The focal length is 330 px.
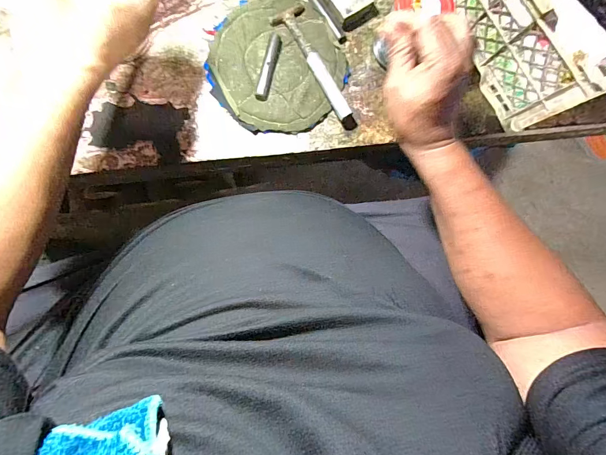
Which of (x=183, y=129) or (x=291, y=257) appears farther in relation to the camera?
(x=183, y=129)

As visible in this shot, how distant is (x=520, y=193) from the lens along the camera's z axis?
1094mm

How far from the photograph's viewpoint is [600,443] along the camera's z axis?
208 mm

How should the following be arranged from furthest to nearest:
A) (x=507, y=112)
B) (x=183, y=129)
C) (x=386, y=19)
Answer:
(x=507, y=112) > (x=183, y=129) > (x=386, y=19)

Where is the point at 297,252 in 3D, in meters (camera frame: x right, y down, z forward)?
(-0.005, 0.022, 0.291)

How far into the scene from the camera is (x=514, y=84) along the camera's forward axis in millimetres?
435

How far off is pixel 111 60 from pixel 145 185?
65.0 centimetres

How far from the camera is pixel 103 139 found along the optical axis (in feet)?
1.359

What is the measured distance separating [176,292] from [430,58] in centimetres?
29.7

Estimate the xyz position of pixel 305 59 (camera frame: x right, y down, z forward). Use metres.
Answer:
(0.002, -0.217, 0.431)

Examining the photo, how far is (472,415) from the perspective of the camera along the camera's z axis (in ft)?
0.653

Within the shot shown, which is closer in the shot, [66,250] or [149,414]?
[149,414]

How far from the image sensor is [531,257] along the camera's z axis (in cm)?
32.0

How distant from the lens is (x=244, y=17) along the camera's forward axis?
422mm

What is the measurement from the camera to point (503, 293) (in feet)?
1.065

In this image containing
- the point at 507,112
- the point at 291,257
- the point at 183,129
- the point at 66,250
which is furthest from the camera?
the point at 66,250

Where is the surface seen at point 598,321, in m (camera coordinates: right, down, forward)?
(0.259, 0.082, 0.298)

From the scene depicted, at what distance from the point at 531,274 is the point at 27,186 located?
0.431 m

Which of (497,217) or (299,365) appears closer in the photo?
(299,365)

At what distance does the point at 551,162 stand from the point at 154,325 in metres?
1.255

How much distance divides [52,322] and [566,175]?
53.32 inches

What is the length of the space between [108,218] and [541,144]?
4.216 feet

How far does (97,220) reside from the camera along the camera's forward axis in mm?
851
